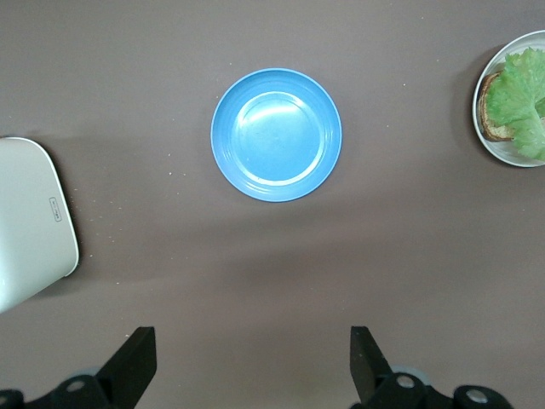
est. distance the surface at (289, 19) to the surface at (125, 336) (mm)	597
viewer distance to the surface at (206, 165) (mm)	529
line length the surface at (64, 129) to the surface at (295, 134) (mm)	361
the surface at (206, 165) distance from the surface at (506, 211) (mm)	507
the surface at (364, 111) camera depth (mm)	516
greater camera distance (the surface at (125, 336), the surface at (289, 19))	surface at (125, 336)
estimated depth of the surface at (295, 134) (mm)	513
